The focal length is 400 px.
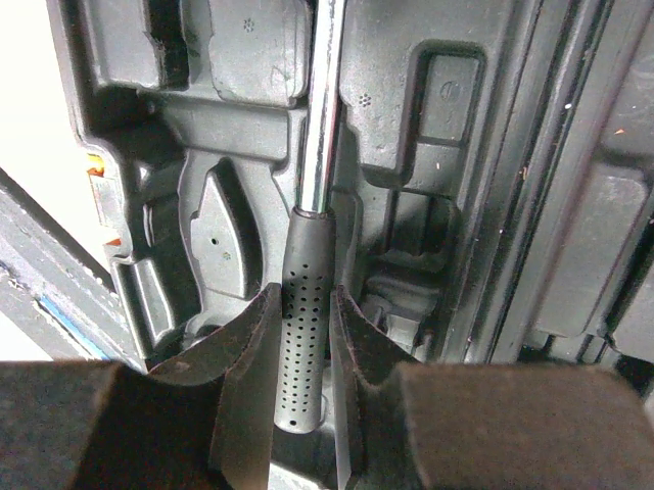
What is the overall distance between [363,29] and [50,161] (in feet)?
0.617

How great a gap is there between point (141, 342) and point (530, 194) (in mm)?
177

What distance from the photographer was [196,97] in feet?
0.463

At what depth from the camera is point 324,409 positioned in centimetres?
18.0

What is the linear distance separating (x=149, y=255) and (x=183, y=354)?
4.01 inches

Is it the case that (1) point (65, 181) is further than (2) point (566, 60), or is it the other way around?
(1) point (65, 181)

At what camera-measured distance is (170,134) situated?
0.508 ft

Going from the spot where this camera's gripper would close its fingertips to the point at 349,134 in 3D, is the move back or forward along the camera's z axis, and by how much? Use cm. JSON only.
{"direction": "back", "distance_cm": 2.2}

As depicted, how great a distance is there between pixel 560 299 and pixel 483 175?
0.042 meters

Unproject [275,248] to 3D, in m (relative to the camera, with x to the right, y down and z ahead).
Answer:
(-0.020, 0.003, 0.161)

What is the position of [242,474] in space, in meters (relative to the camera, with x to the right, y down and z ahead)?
(-0.015, 0.042, 0.071)

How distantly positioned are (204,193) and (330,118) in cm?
6.1

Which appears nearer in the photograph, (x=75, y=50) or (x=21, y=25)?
(x=75, y=50)

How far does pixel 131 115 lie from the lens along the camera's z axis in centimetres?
15.0

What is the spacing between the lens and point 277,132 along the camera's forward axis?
13.9 cm

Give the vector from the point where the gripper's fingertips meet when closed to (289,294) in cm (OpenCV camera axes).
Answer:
(-0.6, -0.1, -0.8)

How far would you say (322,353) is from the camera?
0.501 feet

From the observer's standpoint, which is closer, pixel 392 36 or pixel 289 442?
pixel 392 36

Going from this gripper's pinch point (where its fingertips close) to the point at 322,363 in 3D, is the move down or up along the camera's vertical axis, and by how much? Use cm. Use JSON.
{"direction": "down", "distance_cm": 2.8}

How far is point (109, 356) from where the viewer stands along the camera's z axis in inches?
10.66

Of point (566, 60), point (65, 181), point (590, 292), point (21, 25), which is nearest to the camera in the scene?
point (566, 60)

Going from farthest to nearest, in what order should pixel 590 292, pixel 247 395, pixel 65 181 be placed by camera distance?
pixel 65 181, pixel 590 292, pixel 247 395

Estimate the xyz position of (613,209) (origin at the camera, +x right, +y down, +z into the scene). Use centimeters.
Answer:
(7.0, -0.8, 9.4)

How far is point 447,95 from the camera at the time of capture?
0.332ft

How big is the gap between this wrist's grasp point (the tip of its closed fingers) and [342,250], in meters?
0.021

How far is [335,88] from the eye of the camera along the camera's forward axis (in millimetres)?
109

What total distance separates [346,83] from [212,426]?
0.289 ft
